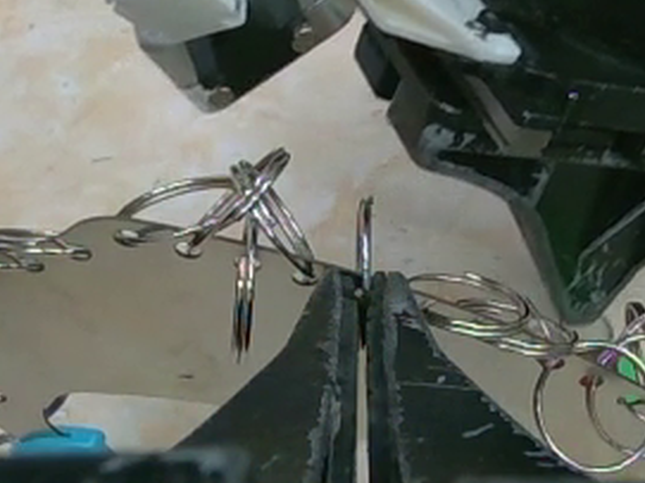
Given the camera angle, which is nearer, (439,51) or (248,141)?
(439,51)

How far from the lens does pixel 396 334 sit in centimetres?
11.5

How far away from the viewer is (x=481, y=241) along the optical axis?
0.324 m

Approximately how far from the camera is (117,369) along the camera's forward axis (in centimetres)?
19.7

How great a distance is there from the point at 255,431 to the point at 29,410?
0.437 feet

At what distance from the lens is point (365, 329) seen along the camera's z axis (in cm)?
12.5

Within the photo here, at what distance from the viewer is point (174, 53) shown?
0.175m

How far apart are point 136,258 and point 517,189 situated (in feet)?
0.316

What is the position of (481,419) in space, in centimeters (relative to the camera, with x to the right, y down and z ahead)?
(1.5, 1.7, 9.0)

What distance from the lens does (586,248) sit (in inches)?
10.11

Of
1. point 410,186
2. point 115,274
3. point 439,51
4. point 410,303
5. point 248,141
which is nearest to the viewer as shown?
point 410,303

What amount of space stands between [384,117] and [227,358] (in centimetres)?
19.8

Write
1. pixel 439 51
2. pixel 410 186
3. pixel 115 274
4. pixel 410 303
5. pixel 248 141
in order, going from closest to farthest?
pixel 410 303, pixel 115 274, pixel 439 51, pixel 410 186, pixel 248 141

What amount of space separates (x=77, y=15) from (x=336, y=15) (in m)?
0.303

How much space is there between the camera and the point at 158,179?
0.368 m

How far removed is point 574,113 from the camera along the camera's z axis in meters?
0.188

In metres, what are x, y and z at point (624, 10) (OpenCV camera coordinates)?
(0.065, -0.049, 0.193)

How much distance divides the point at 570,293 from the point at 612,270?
0.048 ft

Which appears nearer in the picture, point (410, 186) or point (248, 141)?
point (410, 186)

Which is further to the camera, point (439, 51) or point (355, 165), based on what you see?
point (355, 165)

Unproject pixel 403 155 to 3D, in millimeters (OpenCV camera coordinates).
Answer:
(31, -33, 356)

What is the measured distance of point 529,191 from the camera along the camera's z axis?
0.227 meters

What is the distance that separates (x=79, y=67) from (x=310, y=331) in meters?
0.336
